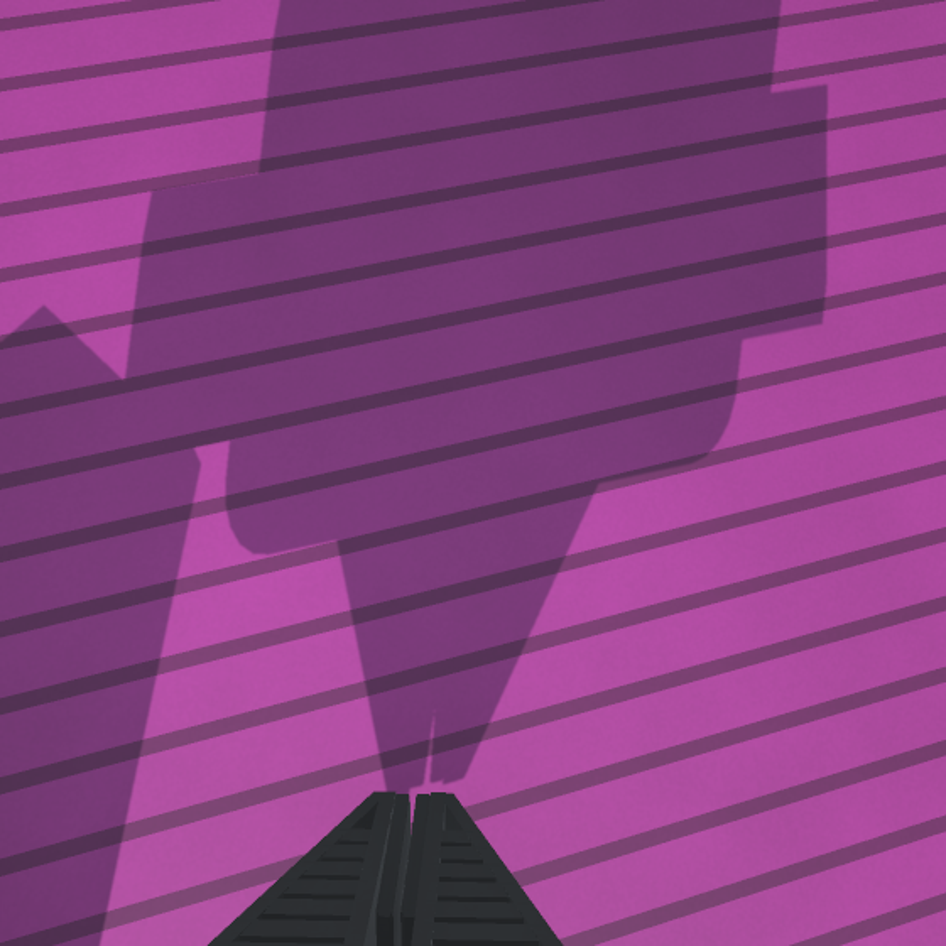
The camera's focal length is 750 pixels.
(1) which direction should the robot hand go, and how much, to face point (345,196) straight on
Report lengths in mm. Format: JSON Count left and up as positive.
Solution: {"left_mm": 15, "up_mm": 92}
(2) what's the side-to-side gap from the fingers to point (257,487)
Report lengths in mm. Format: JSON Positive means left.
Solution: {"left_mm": 27}
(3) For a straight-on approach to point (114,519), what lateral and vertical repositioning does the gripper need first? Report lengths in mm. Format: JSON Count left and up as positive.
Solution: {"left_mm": 49, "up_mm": 41}
